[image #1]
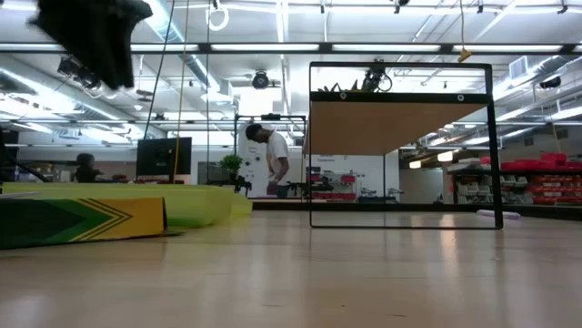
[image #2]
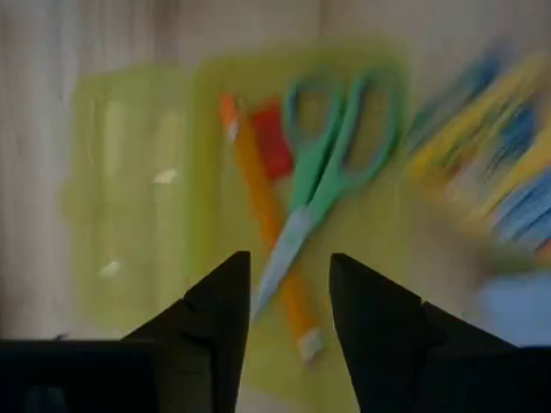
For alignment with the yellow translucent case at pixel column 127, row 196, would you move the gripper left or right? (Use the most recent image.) It's left for the yellow translucent case at pixel column 127, row 196.
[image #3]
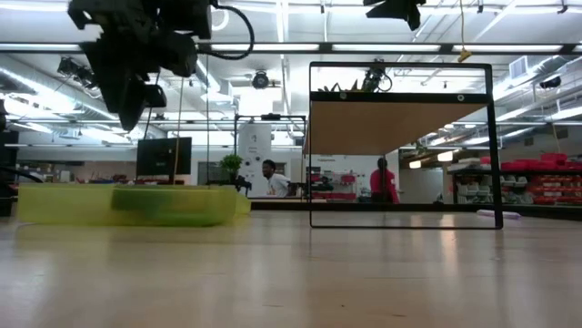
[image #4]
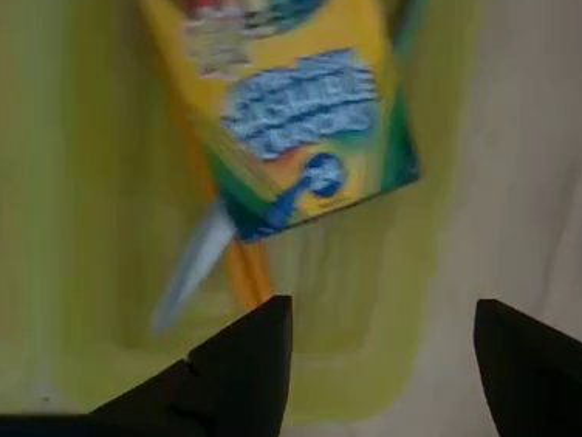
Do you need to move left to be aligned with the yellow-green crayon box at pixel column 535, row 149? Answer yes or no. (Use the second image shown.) No
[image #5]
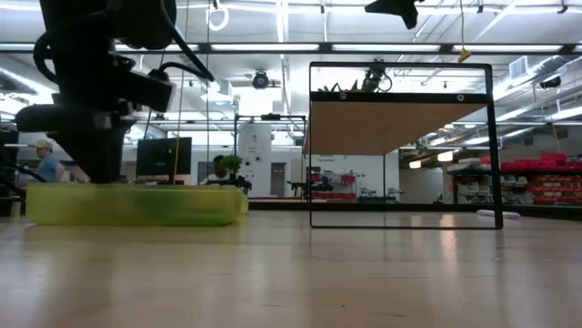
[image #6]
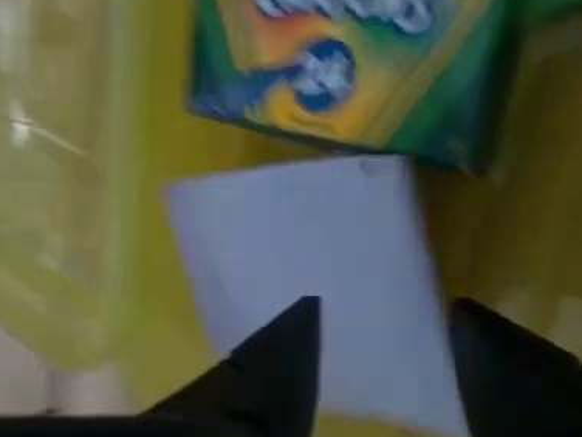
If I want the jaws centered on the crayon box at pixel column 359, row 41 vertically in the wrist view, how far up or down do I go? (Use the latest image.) Just 58mm up.
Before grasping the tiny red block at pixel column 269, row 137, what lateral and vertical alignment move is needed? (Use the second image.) Move 6mm left and 16mm up.
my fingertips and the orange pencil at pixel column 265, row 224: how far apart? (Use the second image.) Roughly 144mm.
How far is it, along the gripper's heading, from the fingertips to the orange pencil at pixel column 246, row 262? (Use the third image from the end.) Estimated 98mm.
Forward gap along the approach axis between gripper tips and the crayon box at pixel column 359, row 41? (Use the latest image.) 15mm.
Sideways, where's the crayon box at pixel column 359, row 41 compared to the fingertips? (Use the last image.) Maybe 8mm left.
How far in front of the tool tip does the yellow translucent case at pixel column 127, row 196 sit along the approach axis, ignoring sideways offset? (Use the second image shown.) Around 207mm forward.
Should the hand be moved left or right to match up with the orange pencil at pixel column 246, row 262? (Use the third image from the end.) Should be left.
